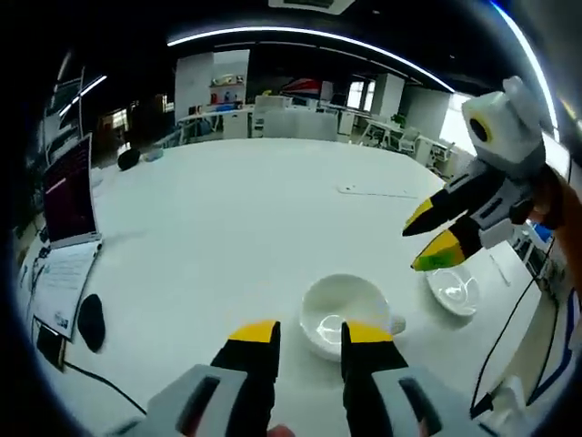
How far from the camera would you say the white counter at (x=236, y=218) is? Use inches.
14.9 inches from the camera.
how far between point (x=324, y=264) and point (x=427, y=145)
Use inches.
That's roughly 173.6 inches.
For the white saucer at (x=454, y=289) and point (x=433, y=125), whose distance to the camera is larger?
Point (x=433, y=125) is further away.
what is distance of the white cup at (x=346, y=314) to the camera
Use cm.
That's 22.9 centimeters.
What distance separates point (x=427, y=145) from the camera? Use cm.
Roughly 321.2 centimeters.
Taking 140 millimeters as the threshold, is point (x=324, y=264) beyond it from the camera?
Yes.
